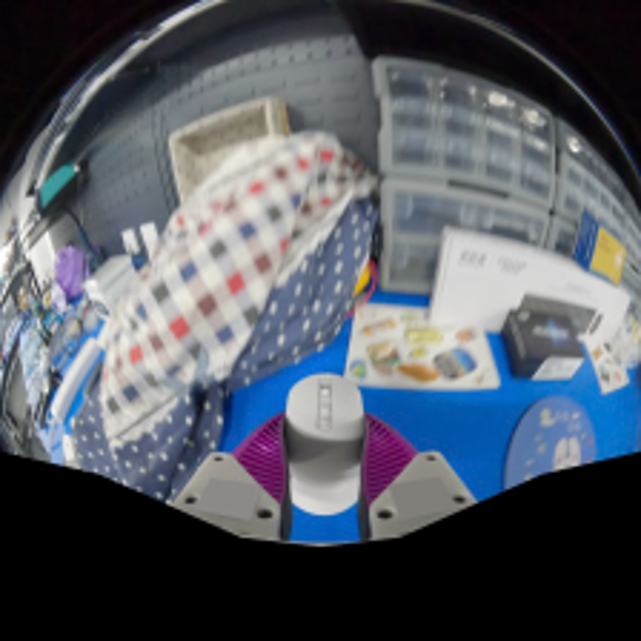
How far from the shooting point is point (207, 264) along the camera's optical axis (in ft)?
0.729

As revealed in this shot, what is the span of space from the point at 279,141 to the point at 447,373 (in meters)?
0.400

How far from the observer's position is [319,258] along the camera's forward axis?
0.294 metres

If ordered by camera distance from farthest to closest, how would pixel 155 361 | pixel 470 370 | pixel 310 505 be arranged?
pixel 470 370 > pixel 155 361 > pixel 310 505

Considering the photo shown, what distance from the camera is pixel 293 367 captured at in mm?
319

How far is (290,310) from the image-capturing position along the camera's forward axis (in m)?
0.284

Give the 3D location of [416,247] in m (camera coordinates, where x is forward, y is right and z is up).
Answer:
(0.343, 0.141, 0.107)

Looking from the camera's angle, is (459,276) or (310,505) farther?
(459,276)

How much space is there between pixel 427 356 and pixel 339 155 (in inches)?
12.28

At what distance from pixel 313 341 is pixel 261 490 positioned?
24.3cm

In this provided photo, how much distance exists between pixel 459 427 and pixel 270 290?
263 millimetres

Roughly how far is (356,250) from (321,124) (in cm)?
29.7

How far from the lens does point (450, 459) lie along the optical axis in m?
0.204

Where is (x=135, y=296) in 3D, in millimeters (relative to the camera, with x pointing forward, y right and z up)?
(212, -198, 25)

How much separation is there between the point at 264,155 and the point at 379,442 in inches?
14.12

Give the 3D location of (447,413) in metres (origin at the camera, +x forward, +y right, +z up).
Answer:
(0.245, 0.144, -0.107)

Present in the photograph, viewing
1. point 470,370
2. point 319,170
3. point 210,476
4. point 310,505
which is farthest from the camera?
point 319,170

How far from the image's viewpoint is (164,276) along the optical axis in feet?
0.688

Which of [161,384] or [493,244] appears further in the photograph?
[493,244]

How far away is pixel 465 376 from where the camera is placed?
0.277 m

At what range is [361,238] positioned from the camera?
0.318 metres

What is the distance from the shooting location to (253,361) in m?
0.286

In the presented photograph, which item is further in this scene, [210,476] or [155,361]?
[155,361]
